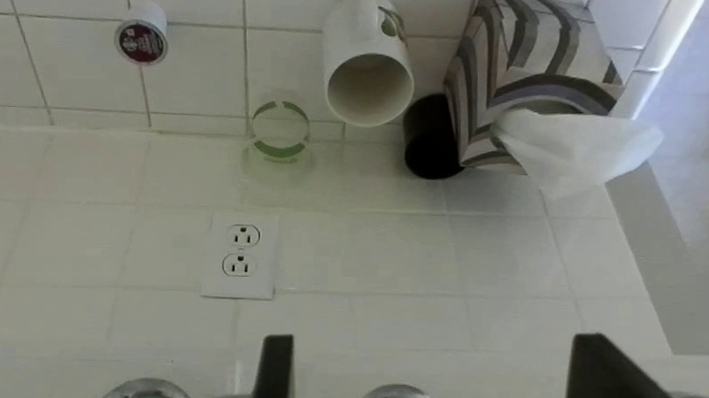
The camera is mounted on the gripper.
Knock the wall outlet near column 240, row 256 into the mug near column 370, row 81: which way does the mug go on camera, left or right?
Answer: right
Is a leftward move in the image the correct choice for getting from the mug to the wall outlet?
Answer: yes
